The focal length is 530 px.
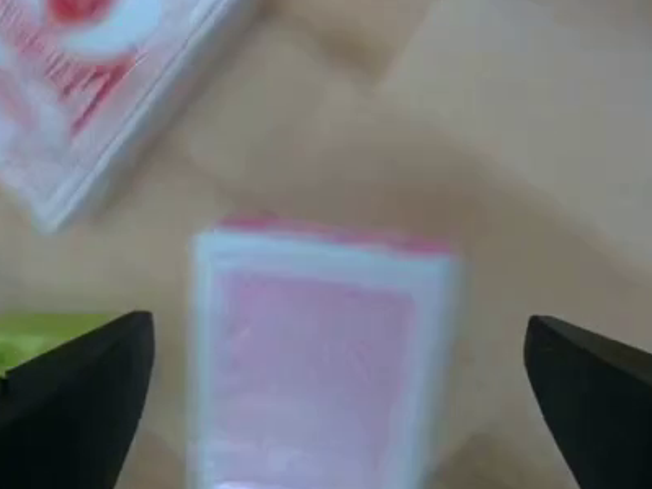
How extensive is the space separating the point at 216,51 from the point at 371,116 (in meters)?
0.044

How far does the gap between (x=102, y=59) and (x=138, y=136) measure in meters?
0.021

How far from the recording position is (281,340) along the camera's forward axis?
0.143m

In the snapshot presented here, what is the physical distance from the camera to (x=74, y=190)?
141 millimetres

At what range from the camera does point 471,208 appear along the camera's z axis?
144 millimetres

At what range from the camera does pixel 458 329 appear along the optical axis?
0.505 ft

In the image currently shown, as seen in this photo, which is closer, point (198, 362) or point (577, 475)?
point (577, 475)

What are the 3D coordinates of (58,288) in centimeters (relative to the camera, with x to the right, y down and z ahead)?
(-9.0, 1.5, 17.2)

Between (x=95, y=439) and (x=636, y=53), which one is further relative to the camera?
(x=636, y=53)

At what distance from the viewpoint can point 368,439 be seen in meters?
0.147

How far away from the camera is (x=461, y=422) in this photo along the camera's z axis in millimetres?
162

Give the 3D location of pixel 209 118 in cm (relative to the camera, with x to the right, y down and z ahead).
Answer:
(-3.3, -3.5, 14.8)

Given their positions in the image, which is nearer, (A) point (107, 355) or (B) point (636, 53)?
(A) point (107, 355)

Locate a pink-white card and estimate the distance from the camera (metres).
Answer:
(317, 375), 0.144 metres

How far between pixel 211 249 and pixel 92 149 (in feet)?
0.135

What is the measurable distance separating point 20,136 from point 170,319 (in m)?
0.069

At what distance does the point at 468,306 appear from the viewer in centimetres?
15.1

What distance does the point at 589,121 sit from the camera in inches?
5.27
